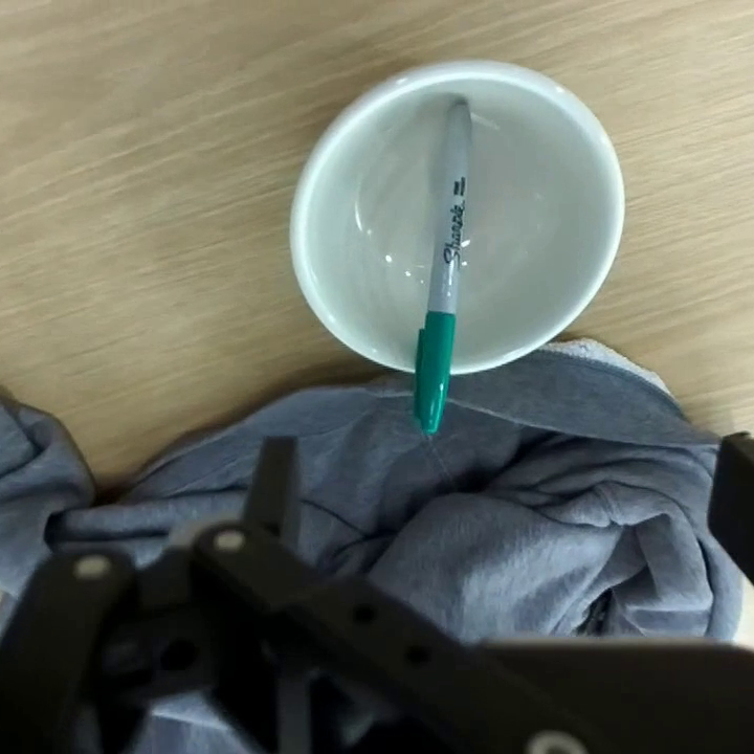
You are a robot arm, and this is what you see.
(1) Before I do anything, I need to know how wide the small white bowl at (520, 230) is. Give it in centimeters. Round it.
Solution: 13
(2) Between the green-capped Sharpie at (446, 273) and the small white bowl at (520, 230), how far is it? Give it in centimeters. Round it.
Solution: 5
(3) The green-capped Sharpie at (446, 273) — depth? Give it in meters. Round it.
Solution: 0.33
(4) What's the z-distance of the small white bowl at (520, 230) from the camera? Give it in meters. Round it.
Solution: 0.35
